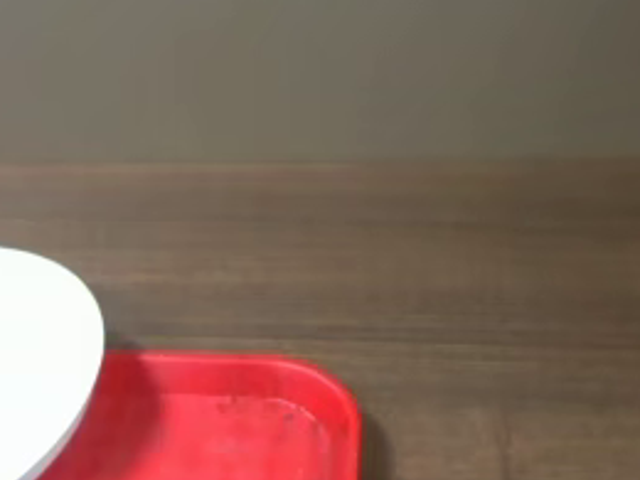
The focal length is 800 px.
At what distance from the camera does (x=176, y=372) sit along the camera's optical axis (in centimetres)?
39.3

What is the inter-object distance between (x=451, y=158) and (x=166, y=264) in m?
0.246

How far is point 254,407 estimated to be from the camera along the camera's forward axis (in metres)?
0.383

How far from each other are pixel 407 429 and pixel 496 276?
14.1 centimetres

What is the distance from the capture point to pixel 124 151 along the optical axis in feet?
2.078

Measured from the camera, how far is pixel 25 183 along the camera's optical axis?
61.3 cm

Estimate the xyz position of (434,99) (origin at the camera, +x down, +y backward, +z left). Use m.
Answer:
(-0.107, -0.598, -0.087)

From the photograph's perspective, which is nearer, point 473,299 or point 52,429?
point 52,429

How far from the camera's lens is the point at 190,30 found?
579mm

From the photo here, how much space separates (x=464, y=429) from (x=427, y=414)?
0.063 feet

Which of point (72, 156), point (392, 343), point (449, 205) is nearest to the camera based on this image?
point (392, 343)

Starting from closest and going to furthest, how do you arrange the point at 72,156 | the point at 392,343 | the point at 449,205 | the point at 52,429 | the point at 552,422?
the point at 52,429
the point at 552,422
the point at 392,343
the point at 449,205
the point at 72,156

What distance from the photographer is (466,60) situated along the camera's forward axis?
1.904 ft

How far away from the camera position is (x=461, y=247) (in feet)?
1.669

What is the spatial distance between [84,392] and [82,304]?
0.189 feet

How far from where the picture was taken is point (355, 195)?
0.576 meters

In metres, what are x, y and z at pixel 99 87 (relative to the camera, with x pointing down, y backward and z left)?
(-0.116, -0.606, 0.167)

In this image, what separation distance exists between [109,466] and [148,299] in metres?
0.132

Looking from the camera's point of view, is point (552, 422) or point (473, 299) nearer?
point (552, 422)

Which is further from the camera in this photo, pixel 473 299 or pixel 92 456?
pixel 473 299

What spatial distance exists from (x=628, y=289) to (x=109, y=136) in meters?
0.398

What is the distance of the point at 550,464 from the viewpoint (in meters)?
0.349

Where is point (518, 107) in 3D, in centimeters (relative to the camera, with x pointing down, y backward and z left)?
(-10.2, -59.9, -15.2)
